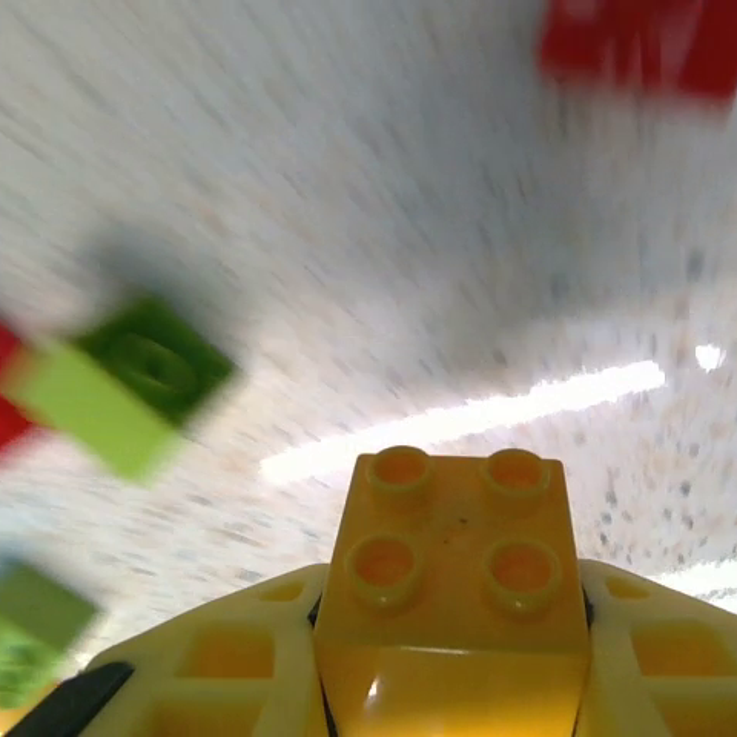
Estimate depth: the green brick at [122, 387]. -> 0.117 metres
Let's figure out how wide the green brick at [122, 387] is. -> 0.027 metres
